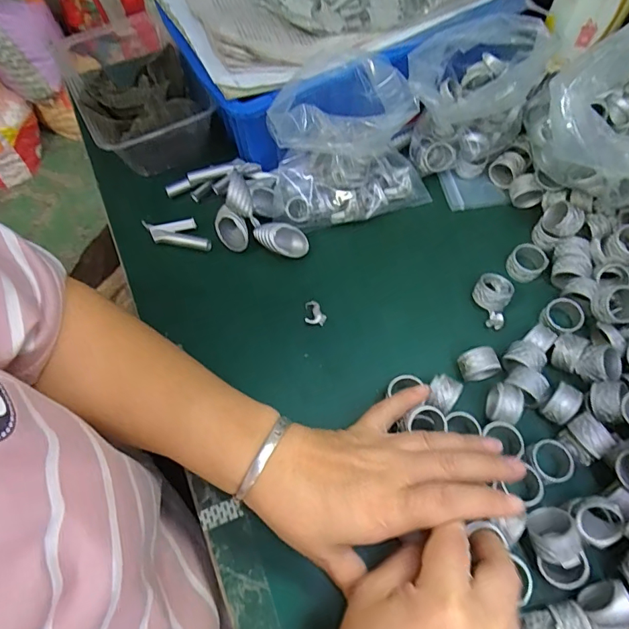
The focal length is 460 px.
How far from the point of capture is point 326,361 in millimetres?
359

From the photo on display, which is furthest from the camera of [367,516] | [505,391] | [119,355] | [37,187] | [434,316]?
[37,187]

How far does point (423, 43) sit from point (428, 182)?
11.2cm

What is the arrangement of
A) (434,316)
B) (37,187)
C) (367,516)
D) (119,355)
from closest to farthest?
(367,516) → (119,355) → (434,316) → (37,187)

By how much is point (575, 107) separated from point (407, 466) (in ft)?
0.854

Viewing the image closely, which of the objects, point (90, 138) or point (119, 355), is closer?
point (119, 355)

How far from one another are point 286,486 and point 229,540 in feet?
0.279

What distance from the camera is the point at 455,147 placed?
16.20 inches

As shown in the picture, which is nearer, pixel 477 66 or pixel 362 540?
pixel 362 540

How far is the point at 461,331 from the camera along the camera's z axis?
36.6 centimetres

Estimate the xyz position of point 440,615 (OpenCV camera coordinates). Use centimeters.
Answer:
(5.6, 13.3, 20.3)

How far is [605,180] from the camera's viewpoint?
1.104 ft

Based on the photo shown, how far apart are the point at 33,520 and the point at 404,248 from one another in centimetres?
31.5

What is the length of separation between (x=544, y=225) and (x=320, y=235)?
7.40 inches

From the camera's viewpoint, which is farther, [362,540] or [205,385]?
[205,385]

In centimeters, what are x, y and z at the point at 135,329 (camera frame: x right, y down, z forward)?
(-11.5, 1.0, 29.6)

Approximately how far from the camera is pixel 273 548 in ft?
0.984

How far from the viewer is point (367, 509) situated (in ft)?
0.818

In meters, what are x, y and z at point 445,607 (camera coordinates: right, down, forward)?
(0.058, 0.130, 0.204)

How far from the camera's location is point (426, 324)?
36.9 cm

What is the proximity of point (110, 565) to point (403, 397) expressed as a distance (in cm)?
18.9

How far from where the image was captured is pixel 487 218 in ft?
1.328

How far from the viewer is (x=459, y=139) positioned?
407mm
